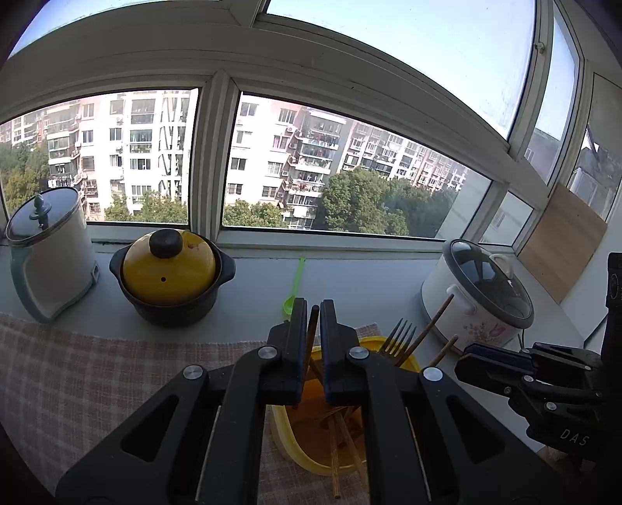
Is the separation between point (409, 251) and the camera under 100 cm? yes
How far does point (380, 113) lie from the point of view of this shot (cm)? Around 38.1 cm.
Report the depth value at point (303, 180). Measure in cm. It's about 48.4 cm away.
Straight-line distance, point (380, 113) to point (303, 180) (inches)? Around 8.1 in, point to point.
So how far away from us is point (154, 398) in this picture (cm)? Approximately 4.9 cm.
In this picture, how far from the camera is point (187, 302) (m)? 0.264 m, roughly.
